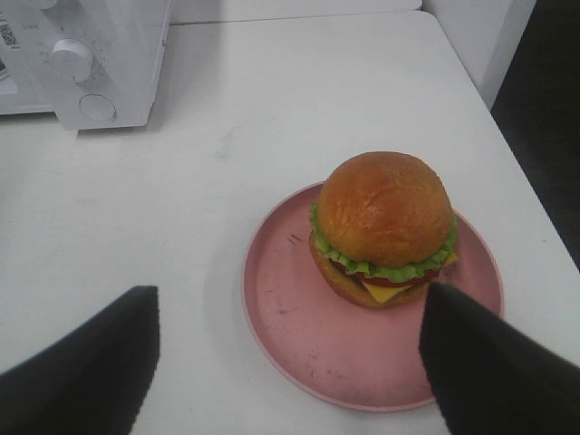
- range to the round pink plate near [299, 317]: 0.360 meters
- L/R offset from the fingertips to the round pink plate near [299, 317]: 0.012 meters to the right
- the burger near [385, 218] ahead of fingertips along the approach axis: 0.177 meters
- side shift to align with the burger near [385, 218]: 0.068 meters to the right
